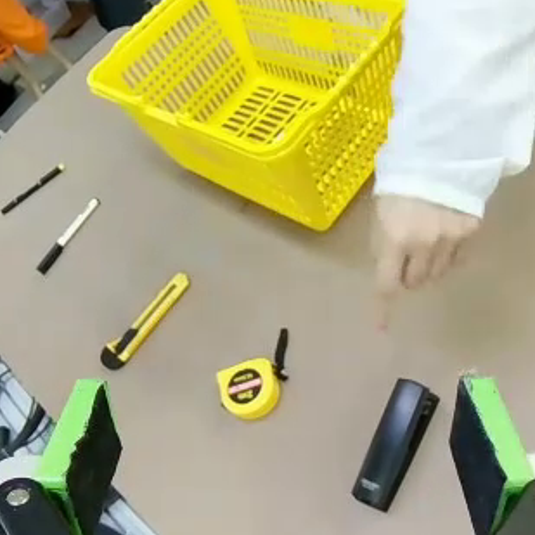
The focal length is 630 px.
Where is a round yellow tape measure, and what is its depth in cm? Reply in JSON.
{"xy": [251, 383], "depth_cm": 61.7}
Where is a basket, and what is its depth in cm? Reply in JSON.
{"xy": [255, 73], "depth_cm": 92.6}
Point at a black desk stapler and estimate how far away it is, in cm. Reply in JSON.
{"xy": [409, 409], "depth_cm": 52.1}
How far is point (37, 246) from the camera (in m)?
0.90
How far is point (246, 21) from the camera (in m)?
0.86
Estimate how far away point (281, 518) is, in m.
0.54
